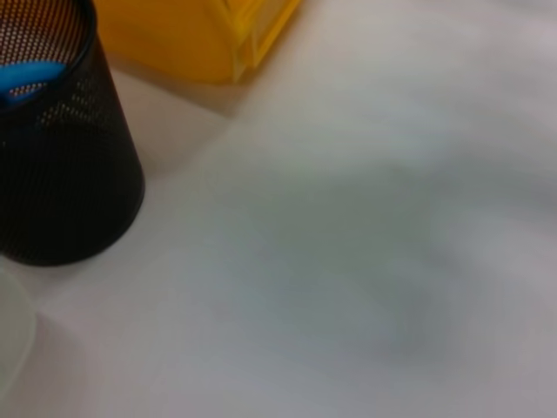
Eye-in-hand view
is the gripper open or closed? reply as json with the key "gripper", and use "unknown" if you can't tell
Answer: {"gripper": "unknown"}
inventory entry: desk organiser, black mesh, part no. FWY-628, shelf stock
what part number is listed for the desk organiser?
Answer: the part number listed is FWY-628.
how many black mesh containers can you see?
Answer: there's one black mesh container.
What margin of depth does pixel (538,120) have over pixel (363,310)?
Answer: 6.0 centimetres.
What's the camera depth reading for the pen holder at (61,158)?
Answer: 19.2 centimetres.
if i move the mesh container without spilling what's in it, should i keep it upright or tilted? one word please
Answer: upright
